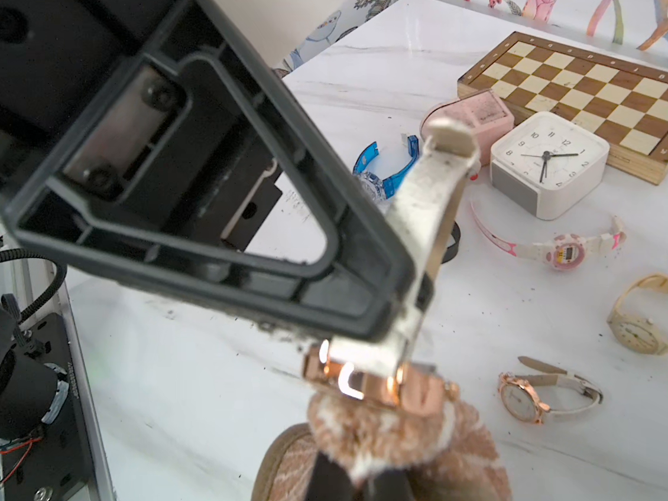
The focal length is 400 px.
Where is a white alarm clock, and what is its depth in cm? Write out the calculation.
Location: (550, 156)
Opposite edges: (517, 203), (575, 124)
Span in pixels = √((575 - 517)² + (203 - 124)²) = 98 px
Real span ≈ 9.7 cm
Distance from the camera = focal length × real span / span in pixels = 400 × 9.7 / 98 = 39.6 cm
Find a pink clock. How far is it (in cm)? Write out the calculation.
Location: (482, 112)
Opposite edges: (437, 107), (503, 135)
Span in pixels = √((503 - 437)² + (135 - 107)²) = 72 px
Real span ≈ 7.7 cm
Distance from the camera = focal length × real span / span in pixels = 400 × 7.7 / 72 = 42.8 cm
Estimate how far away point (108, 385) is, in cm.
39.5
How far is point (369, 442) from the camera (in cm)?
7.5
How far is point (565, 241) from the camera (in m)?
0.341
